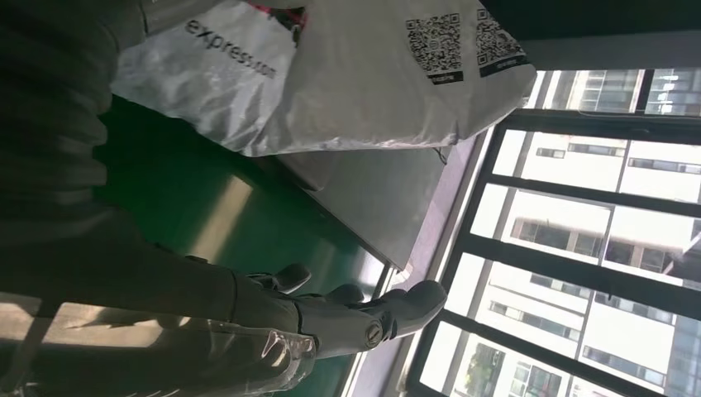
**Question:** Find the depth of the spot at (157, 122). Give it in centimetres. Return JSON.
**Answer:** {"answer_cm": 30.4}

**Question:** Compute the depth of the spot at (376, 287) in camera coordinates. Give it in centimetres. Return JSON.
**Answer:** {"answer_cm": 68.1}

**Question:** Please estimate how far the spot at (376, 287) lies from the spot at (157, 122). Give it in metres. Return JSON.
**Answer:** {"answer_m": 0.492}

